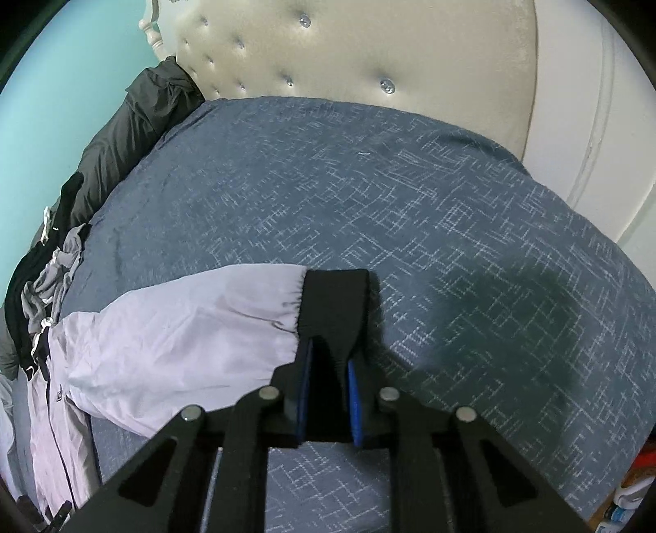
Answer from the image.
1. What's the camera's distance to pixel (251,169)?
About 27.6 cm from the camera.
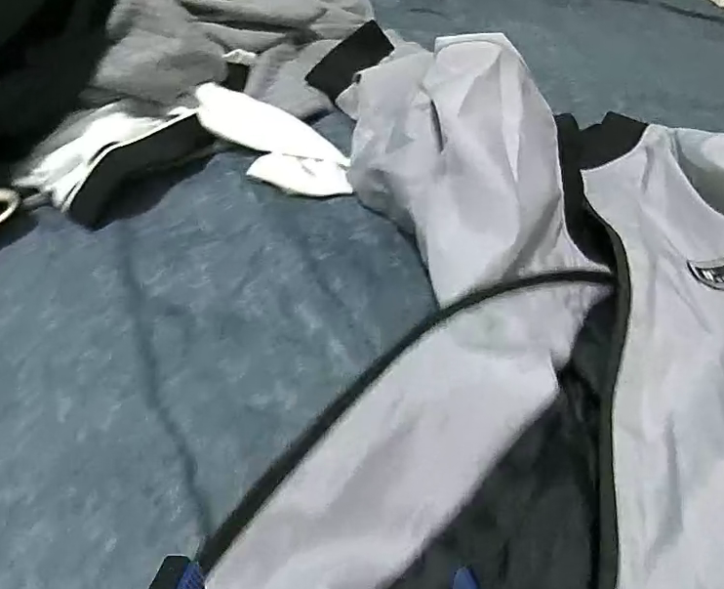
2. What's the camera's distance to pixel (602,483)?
About 23.1 cm from the camera.
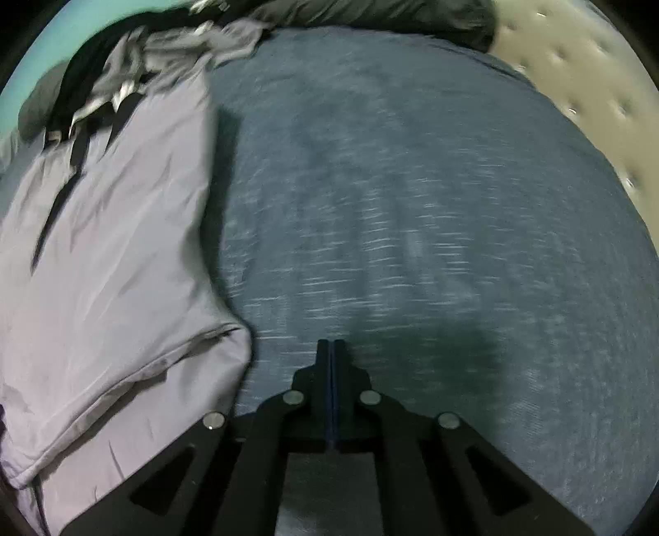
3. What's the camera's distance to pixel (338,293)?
About 13.5 cm from the camera.
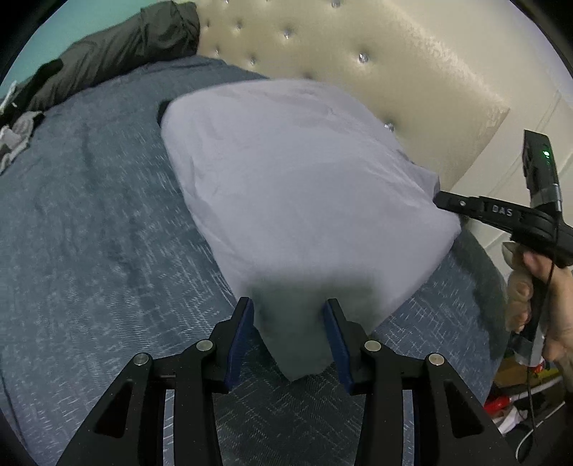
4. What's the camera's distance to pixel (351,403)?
About 12.6 cm from the camera.
